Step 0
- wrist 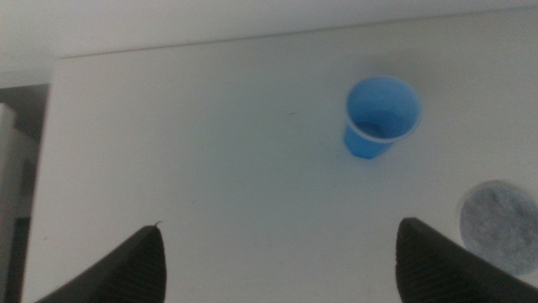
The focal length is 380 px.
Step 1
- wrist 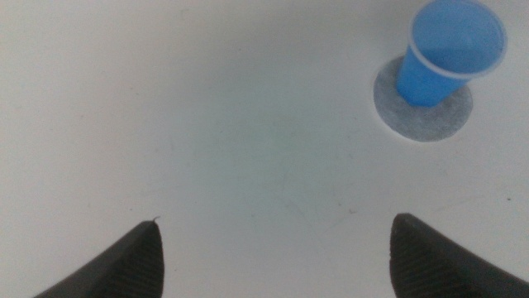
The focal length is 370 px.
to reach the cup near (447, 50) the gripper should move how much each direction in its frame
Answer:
right: 14.4 centimetres / up: 3.2 centimetres / forward: 21.0 centimetres
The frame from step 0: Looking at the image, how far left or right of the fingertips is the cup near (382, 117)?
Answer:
right: 12.0 centimetres
